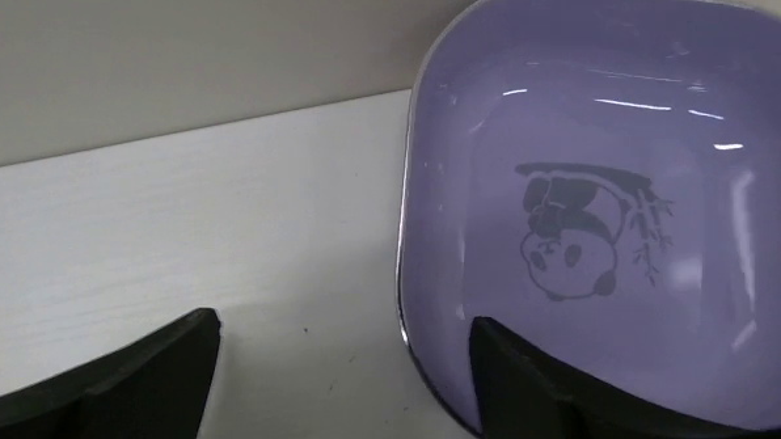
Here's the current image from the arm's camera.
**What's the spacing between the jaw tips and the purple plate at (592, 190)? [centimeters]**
about 10.5 centimeters

